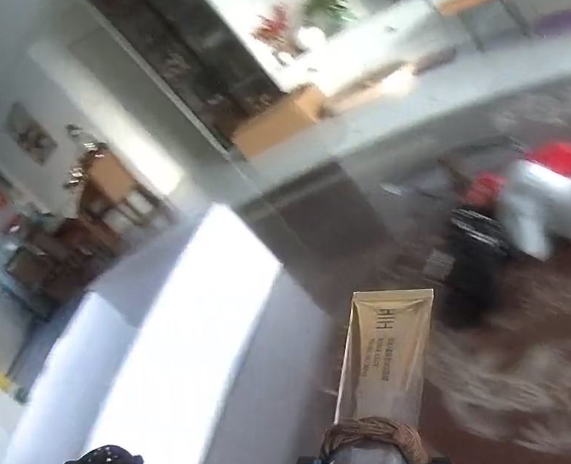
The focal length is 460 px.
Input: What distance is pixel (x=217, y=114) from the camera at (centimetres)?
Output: Around 369.7 cm.
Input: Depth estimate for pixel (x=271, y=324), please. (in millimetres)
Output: It's 440 mm away.
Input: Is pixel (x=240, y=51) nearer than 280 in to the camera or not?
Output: Yes
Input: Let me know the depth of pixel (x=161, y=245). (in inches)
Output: I'd estimate 22.2 in.
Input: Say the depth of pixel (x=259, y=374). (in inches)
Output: I'd estimate 15.4 in.
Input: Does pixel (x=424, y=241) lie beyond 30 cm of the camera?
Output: Yes
